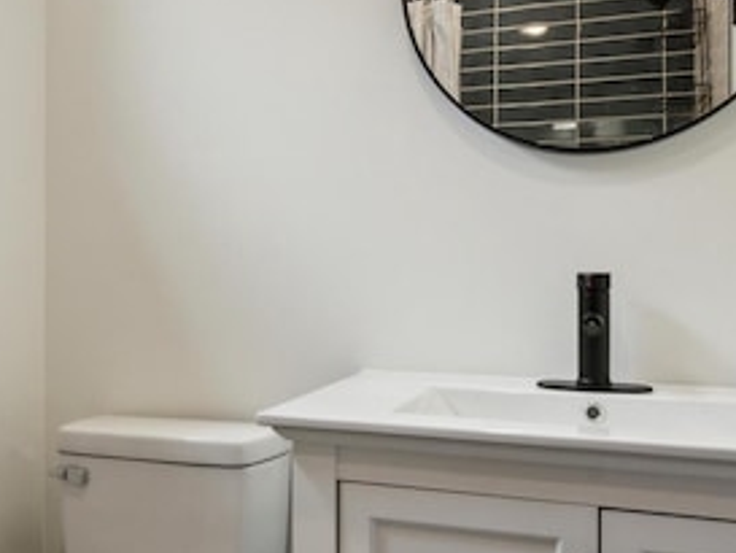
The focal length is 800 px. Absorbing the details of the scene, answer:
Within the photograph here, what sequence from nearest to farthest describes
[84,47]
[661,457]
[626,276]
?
1. [661,457]
2. [626,276]
3. [84,47]

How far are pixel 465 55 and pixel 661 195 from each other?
0.42m

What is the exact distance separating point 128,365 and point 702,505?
1.15 m

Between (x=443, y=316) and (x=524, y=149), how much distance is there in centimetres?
33

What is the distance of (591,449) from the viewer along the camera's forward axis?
959 millimetres

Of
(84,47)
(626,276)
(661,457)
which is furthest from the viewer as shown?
(84,47)

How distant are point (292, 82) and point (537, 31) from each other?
469mm

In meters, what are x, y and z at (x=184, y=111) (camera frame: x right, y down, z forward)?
(-0.39, -0.34, 1.64)

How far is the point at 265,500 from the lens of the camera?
141 cm

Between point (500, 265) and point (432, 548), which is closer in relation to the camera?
point (432, 548)

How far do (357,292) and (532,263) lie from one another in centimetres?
33

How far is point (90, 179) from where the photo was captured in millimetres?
1693

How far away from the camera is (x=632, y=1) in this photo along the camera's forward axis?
4.65 feet

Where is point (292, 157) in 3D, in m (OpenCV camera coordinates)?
(-0.15, -0.24, 1.57)

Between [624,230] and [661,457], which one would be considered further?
[624,230]

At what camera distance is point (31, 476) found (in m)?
1.67

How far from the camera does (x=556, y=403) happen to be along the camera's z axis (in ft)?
4.16

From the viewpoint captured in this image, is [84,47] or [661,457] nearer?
[661,457]

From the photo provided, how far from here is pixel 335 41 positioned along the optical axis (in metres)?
1.56

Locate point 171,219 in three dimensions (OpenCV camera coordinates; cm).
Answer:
(-42, -12, 164)

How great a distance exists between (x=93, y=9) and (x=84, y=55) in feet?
0.33

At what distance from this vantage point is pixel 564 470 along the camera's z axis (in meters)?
1.00

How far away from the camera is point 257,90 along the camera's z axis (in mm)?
1597
